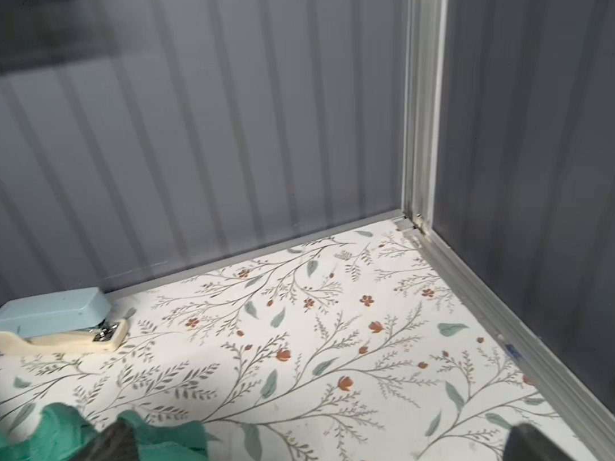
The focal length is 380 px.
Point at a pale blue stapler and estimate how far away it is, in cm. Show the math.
Pixel: (59, 322)
Edges: (52, 293), (57, 353)
Size in the image = √((57 - 52)² + (353 - 293)²) = 60 px
Actual size ≈ 6.8 cm
Depth = focal length × actual size / size in the image = 380 × 6.8 / 60 = 43.1 cm
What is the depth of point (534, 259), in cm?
42.1
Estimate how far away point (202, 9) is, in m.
0.42
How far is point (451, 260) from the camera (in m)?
0.54
